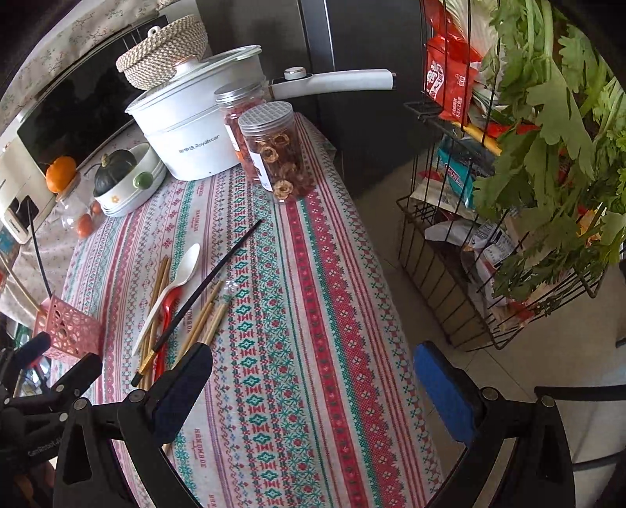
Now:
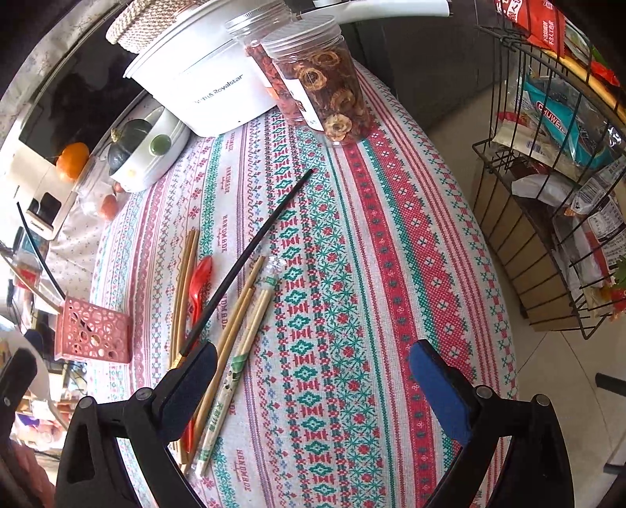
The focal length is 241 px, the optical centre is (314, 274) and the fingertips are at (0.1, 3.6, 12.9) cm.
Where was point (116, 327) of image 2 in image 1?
[91, 331]
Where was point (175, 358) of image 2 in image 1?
[146, 357]
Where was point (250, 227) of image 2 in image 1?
[212, 259]
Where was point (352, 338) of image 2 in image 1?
[281, 336]
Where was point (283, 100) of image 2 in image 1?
[246, 162]
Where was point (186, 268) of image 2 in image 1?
[158, 287]
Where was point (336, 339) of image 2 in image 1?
[271, 337]
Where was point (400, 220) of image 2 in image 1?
[318, 259]
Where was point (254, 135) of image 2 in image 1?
[220, 185]
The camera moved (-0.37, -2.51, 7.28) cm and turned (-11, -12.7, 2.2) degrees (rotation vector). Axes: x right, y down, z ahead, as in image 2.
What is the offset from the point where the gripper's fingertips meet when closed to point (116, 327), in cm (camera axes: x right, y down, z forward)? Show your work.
Match in image 1: (91, 331)
Lens distortion: too large to triangulate
Depth ≈ 22.2 cm
Right of the camera ≈ -24.9 cm
Down from the camera ≈ 6.6 cm
Offset = (right, down, depth) − fingertips = (-24.9, 6.6, 22.2) − (0.1, 3.6, 12.9) = (-25.0, 3.0, 9.3) cm
Between the fingers? no
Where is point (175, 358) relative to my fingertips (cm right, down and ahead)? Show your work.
Match in image 1: (146, 357)
Lens distortion: too large to triangulate
Depth ≈ 18.1 cm
Right of the camera ≈ -12.5 cm
Down from the camera ≈ 7.6 cm
Offset = (right, down, depth) − fingertips = (-12.5, 7.6, 18.1) − (0.1, 3.6, 12.9) = (-12.6, 4.0, 5.2) cm
Between the fingers? no
